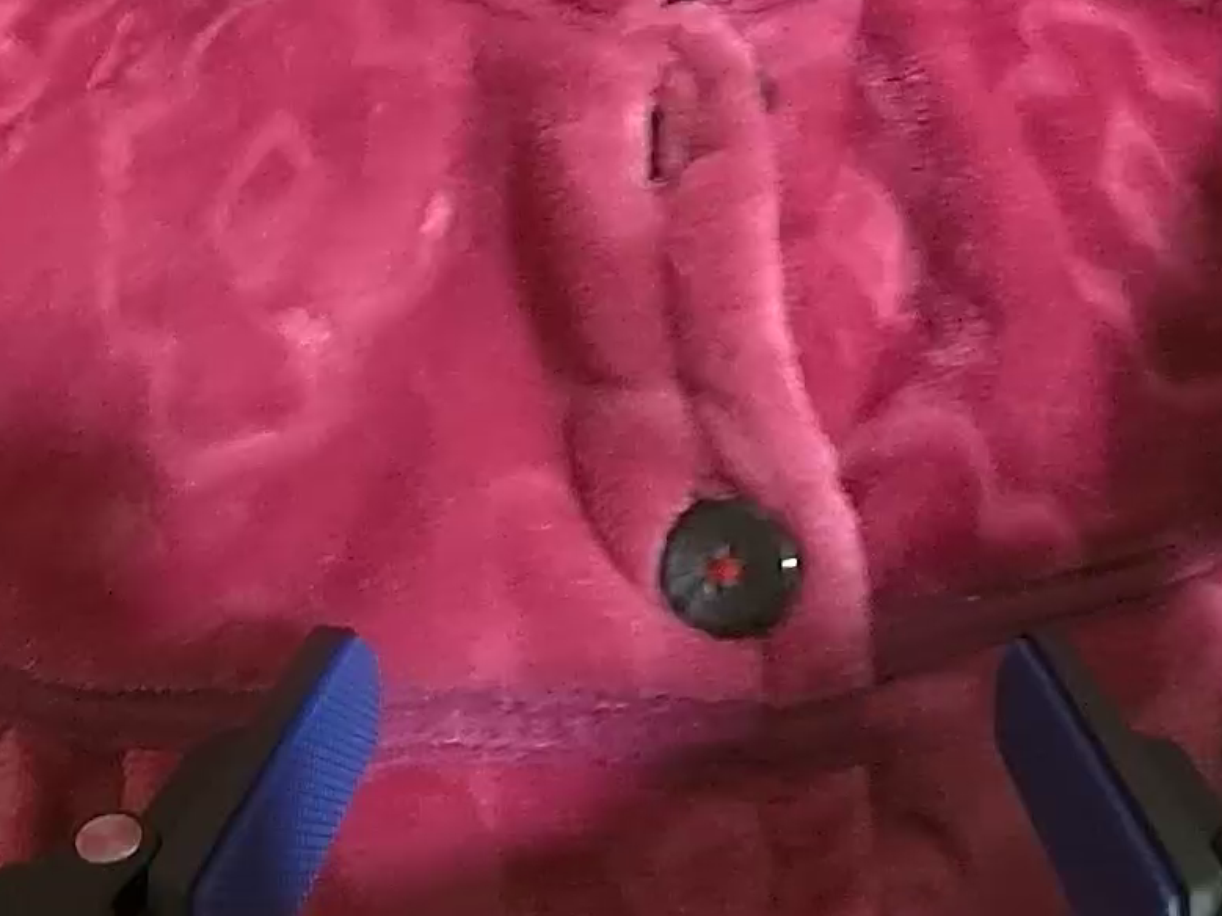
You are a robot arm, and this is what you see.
(1) Can you estimate how far the dark button at [725, 557] is from the pink fleece robe at [595, 47] (centimetres)?
Solution: 8.2 cm
(2) How wide does the hand have to open to take the dark button at [725, 557] (centimetres)?
Solution: 1.9 cm
(3) Give me the range from the camera to the dark button at [725, 557]. Give it in centimetres.
Solution: 13.0 cm
